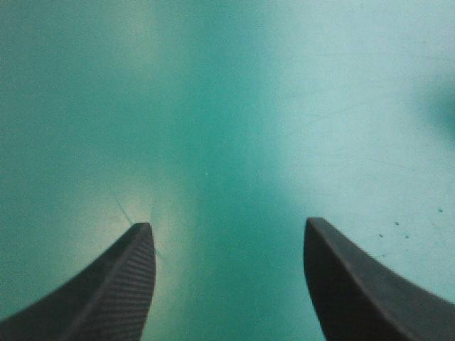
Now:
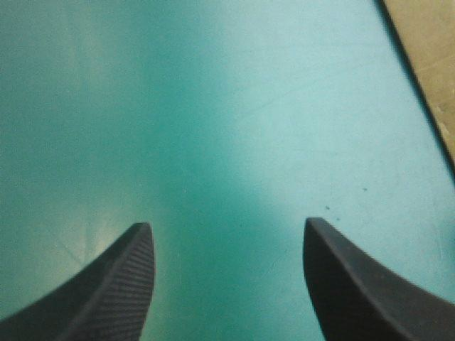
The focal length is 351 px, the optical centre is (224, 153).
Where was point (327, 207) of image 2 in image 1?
[396, 223]
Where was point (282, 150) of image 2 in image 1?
[355, 160]
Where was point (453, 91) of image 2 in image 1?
out of view
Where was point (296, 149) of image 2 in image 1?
[370, 160]
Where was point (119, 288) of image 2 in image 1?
on the gripper
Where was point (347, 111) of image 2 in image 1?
[430, 127]
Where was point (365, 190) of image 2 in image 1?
[440, 210]
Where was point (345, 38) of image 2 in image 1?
[437, 51]
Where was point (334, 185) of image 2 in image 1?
[407, 201]
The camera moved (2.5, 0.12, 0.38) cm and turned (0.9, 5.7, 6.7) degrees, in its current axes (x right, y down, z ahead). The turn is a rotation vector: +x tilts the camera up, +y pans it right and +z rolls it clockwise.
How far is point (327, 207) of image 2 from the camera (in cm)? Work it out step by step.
Match in image 1: (396, 223)
Lens distortion: small
With the camera's turn undone = (396, 223) rotated by (-0.9, -5.7, -6.7) degrees = (362, 208)
Disparity in x = 362 - 327 = 35 px
Pixels from centre = 362 - 224 = 138 px
Depth = (focal length · move right - pixels from centre · move ahead) / disparity = (351 · 2.5 - 138 · 0.38) / 35 = (877.5 - 52.44) / 35 = 825.06 / 35 = 23.6 cm
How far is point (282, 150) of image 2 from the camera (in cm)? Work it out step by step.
Match in image 1: (355, 160)
Lens distortion: small
With the camera's turn undone = (355, 160) rotated by (-0.9, -5.7, -6.7) degrees = (317, 152)
Disparity in x = 317 - 282 = 35 px
Pixels from centre = 317 - 224 = 93 px
Depth = (focal length · move right - pixels from centre · move ahead) / disparity = (351 · 2.5 - 93 · 0.38) / 35 = (877.5 - 35.34) / 35 = 842.16 / 35 = 24.1 cm
